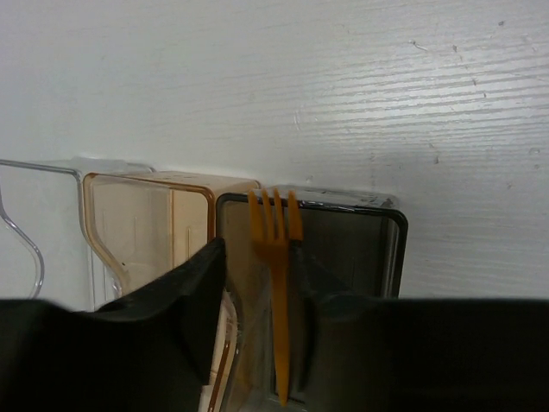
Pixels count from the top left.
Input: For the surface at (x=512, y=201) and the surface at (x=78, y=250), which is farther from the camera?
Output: the surface at (x=78, y=250)
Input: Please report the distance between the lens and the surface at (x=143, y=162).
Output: 24.0 cm
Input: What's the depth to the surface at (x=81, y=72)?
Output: 24.7 cm
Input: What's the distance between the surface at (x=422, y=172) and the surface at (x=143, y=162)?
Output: 18.3 cm
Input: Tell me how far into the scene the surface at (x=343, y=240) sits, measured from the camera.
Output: 19.5 cm
